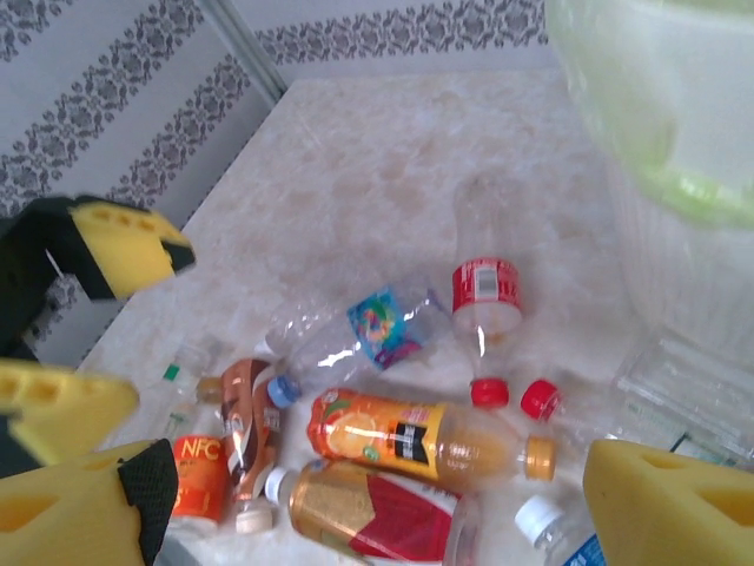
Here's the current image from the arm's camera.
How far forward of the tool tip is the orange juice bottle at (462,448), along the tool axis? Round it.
0.19 meters
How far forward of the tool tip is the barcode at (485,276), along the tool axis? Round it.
0.30 meters
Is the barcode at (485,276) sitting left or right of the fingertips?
right
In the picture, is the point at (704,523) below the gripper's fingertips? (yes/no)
yes
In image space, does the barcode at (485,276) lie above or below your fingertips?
above
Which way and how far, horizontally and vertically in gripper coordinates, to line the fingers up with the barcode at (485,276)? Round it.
right by 0.10 meters, then down by 0.10 meters
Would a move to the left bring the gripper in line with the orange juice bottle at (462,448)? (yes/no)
no
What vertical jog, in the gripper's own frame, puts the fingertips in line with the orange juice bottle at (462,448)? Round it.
down by 0.19 meters
